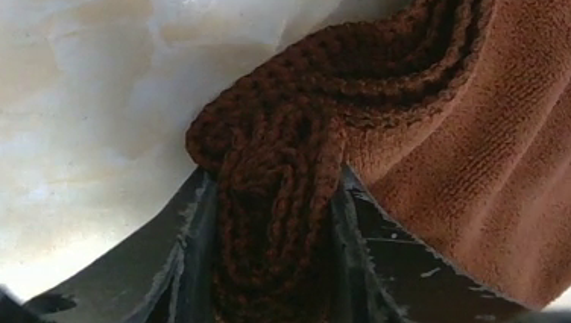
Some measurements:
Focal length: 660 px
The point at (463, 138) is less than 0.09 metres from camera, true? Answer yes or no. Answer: No
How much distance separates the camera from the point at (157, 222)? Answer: 0.105 metres
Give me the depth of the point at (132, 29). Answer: 0.124 metres
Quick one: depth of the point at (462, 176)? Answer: 0.170 metres
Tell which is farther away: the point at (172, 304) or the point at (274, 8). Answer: The point at (274, 8)
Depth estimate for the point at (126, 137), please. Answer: 0.136 metres
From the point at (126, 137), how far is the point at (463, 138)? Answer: 0.082 metres
